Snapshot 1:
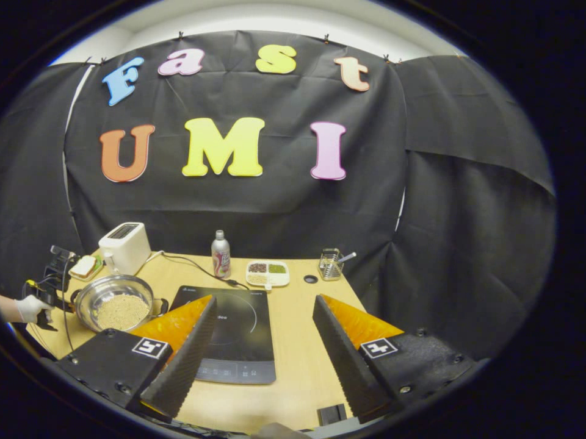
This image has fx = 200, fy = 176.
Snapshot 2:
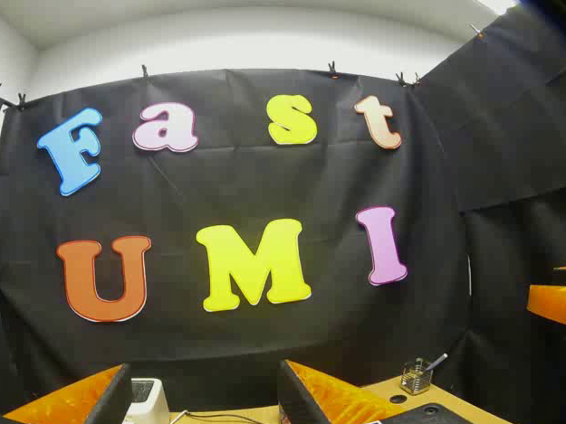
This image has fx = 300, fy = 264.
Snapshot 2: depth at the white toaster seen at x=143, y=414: 40.3 cm
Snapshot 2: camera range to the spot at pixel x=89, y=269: 67.7 cm
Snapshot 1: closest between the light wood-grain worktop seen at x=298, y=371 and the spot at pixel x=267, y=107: the light wood-grain worktop seen at x=298, y=371
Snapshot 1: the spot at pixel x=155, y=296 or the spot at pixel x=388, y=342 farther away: the spot at pixel x=155, y=296
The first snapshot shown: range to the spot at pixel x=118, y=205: 68.6 cm
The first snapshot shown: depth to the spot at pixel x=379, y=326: 9.1 cm
